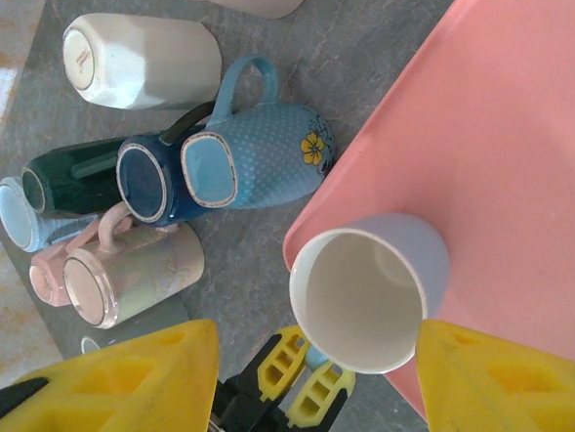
Moving sideways at a steady speed, the pink tray near <493, 141> would exit the picture quickest by heading which way, left or right?
Right.
For the shortest reach from an image edge to the pink tray near <493, 141>, should the arm enter from the right or left edge?
Right.
